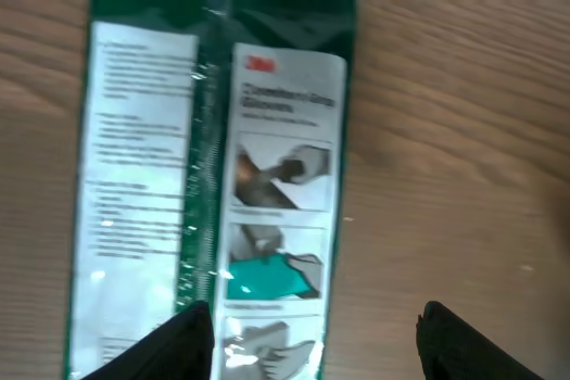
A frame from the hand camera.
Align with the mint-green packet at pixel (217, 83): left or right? Left.
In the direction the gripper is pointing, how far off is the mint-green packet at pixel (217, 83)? 4.6 inches.
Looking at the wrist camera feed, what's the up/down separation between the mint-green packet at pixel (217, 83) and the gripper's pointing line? Up 1.8 inches.
